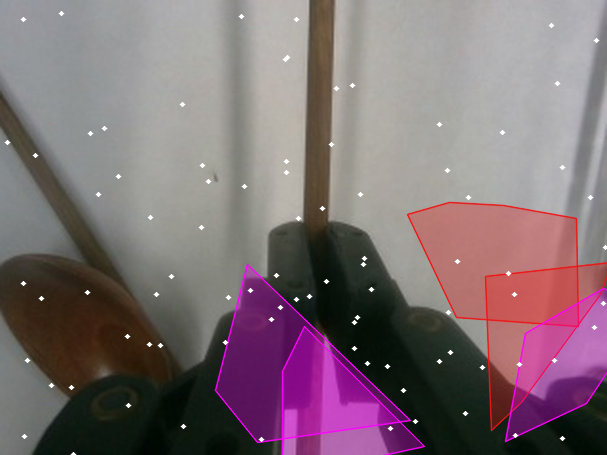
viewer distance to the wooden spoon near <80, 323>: 0.112 m
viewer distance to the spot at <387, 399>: 0.069 m
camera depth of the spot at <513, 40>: 0.157 m
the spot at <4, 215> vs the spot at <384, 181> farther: the spot at <384, 181>
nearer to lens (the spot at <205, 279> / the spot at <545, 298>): the spot at <205, 279>
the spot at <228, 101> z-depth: 0.133 m
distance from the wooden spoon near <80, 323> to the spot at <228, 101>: 0.081 m
